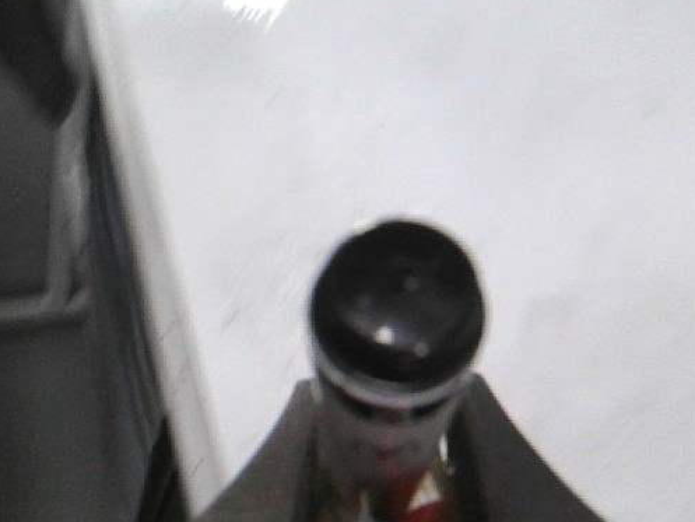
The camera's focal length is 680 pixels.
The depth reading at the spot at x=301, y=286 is 14 inches.
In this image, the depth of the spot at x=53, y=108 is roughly 10 inches.
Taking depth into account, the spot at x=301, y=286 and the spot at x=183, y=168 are 5 inches apart.
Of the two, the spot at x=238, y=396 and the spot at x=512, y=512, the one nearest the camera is the spot at x=512, y=512.
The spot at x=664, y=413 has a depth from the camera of 10 inches.
